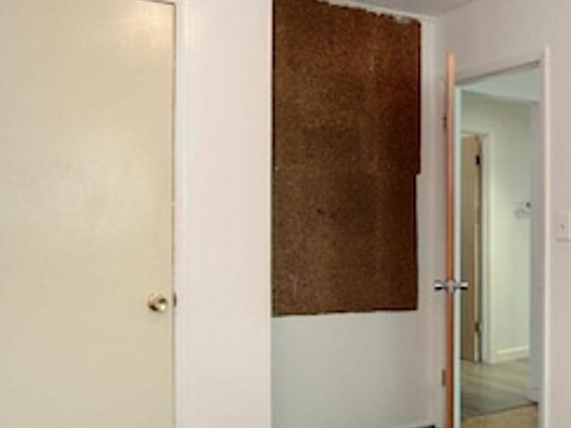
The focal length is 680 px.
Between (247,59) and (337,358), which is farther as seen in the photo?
(337,358)

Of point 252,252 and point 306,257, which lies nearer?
point 252,252

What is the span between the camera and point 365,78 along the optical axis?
390 centimetres

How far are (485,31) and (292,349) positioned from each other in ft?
6.73

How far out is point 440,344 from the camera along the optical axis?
4048mm

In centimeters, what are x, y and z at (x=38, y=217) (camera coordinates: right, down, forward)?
(-83, 2, 264)

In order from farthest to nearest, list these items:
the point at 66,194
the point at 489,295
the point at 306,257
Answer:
1. the point at 489,295
2. the point at 306,257
3. the point at 66,194

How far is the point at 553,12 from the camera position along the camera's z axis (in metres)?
3.23

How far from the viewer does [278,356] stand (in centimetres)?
368

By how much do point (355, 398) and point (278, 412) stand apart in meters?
0.47

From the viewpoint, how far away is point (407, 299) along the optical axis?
395 centimetres

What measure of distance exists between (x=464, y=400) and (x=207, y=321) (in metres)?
2.43

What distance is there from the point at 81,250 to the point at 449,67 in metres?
1.96

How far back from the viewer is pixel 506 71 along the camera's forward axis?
11.6ft

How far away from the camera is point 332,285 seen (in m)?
3.79

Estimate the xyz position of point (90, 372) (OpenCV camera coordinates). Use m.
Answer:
(-0.69, 0.59, 2.68)

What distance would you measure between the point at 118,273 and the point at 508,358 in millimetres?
4308

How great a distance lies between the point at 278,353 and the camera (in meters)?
3.68

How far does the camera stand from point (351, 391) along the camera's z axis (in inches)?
151

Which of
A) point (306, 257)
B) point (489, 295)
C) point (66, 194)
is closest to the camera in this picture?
point (66, 194)

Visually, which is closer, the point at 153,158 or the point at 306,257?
the point at 153,158

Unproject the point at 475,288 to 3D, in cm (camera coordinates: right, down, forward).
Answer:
(171, 67, 584)

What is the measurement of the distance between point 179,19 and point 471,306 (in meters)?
3.99
